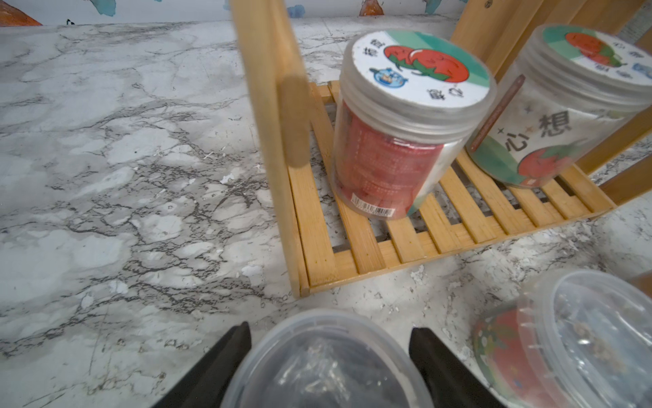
Question: I'd like to know which is nearer the camera: pixel (x=77, y=115) or pixel (x=163, y=24).
Answer: Pixel (x=77, y=115).

Question: How far does pixel (x=363, y=197) lie from the point of view of this shot, in centimeters?
Answer: 15.8 cm.

Question: Which is at a greater distance from the camera, pixel (x=137, y=148) or pixel (x=57, y=33)?
Answer: Pixel (x=57, y=33).

Question: distance from camera to pixel (x=542, y=23), in centimeters?
Answer: 24.3 cm.

Question: What's the camera depth reading for pixel (x=456, y=72), in centimeters?
Answer: 12.2 cm.

Question: Measure pixel (x=57, y=33) to pixel (x=456, y=72), straight line. (in centimeters)
Answer: 48.0 cm.

Question: How far is pixel (x=363, y=197) away from pixel (x=77, y=115), in centimeters?
Answer: 29.7 cm.

